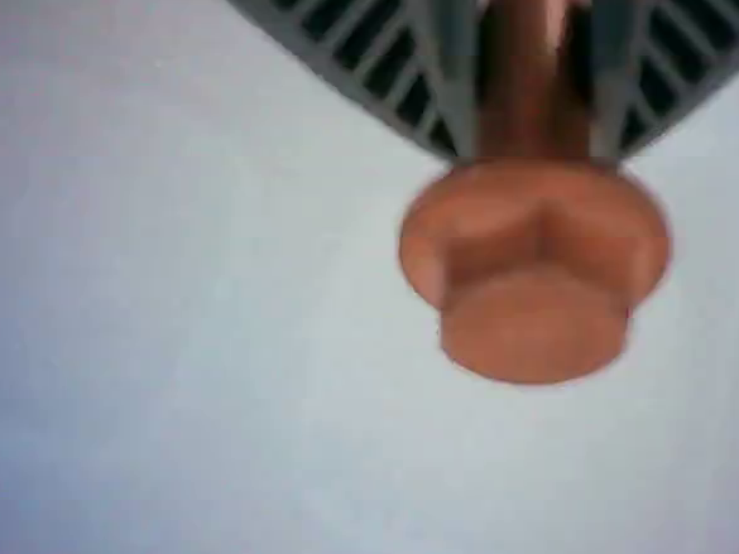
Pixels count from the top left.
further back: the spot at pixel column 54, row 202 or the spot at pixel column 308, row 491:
the spot at pixel column 308, row 491
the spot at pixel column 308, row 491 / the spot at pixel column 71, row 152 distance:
141 mm
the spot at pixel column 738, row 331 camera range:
190 mm
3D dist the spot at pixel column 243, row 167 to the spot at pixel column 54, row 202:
60 mm
